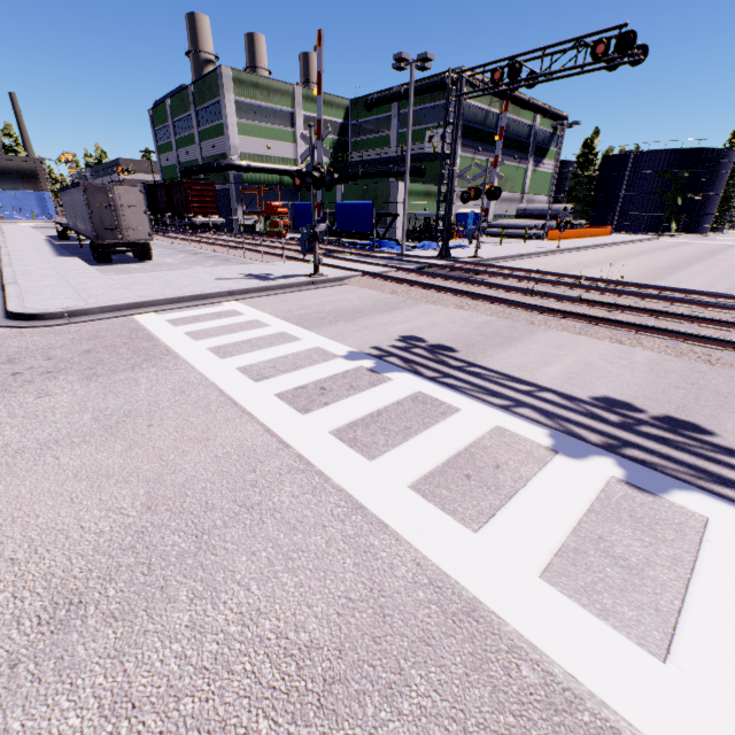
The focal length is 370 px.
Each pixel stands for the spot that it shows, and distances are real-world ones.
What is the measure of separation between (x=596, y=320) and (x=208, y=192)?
39.3 metres

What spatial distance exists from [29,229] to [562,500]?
56.6 metres

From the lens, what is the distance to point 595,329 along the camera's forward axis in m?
9.15

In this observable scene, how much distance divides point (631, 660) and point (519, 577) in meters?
0.78

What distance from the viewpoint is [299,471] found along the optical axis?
411 centimetres

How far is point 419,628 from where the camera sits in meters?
2.57

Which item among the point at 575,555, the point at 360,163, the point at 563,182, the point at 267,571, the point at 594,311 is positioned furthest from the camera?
the point at 563,182

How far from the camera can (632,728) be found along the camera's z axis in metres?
2.09

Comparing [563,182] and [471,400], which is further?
[563,182]

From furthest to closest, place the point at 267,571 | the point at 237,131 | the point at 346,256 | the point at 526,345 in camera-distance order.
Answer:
the point at 237,131, the point at 346,256, the point at 526,345, the point at 267,571

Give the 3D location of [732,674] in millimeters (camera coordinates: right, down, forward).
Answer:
(2329, 1962, 2348)

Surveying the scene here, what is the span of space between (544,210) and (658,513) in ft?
160

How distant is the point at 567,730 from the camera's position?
6.82ft

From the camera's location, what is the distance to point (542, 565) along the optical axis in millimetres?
3055

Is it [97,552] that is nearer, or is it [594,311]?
[97,552]

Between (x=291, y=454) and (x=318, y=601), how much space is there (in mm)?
1875

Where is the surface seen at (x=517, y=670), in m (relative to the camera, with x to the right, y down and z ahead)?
(0.96, 1.94, 2.35)

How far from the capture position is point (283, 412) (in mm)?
5285

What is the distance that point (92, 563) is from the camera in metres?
3.00

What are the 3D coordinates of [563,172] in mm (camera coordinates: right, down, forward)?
(37796, -37575, 70938)

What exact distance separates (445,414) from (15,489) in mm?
5017

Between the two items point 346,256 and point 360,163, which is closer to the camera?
point 346,256

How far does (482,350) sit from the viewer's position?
782cm
